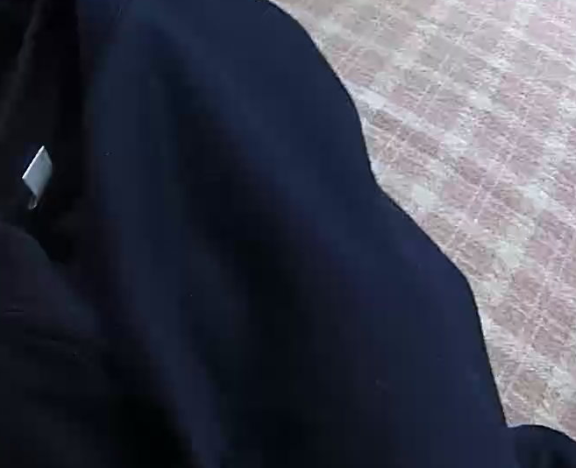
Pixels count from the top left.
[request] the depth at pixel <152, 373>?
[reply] 10.0 centimeters from the camera.
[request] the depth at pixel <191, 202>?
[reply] 11.9 centimeters from the camera.
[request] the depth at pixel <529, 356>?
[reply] 21.9 centimeters from the camera.
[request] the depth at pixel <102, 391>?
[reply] 10.2 centimeters from the camera.
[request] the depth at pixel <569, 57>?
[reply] 31.9 centimeters from the camera.
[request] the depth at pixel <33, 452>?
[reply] 10.1 centimeters from the camera.
